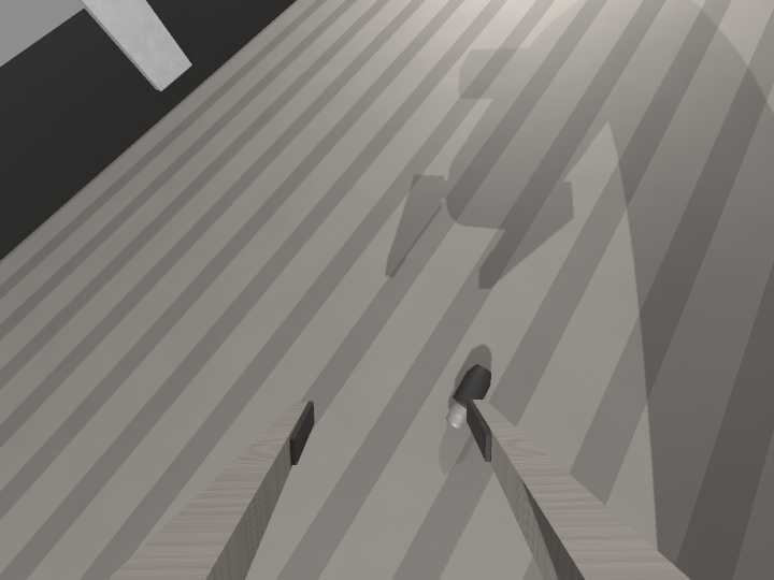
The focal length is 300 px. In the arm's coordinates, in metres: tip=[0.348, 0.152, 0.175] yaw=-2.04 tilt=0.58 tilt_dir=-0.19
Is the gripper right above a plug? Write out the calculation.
Plug: at (469, 389)
Where the gripper would land: (410, 414)
Error right in the image ≈ 0.037 m
Error up in the image ≈ 0.013 m
Image right, in the arm's axes = (cos(yaw), sin(yaw)) = (cos(-2.04), sin(-2.04)) = (-0.452, -0.892)
Image up, in the arm's axes = (-sin(yaw), cos(yaw)) = (0.892, -0.452)
Move = error right × image right + error up × image up = 0.037 × (-0.452, -0.892) + 0.013 × (0.892, -0.452) = (-0.005, -0.039) m
Goal = tip + move = (0.348, 0.152) + (-0.005, -0.039) = (0.343, 0.113) m
Distance to move = √((-0.005)² + (-0.039)²) = 0.039 m
Lined up (within 0.02 m)? 0.039 ≥ 0.02, so no
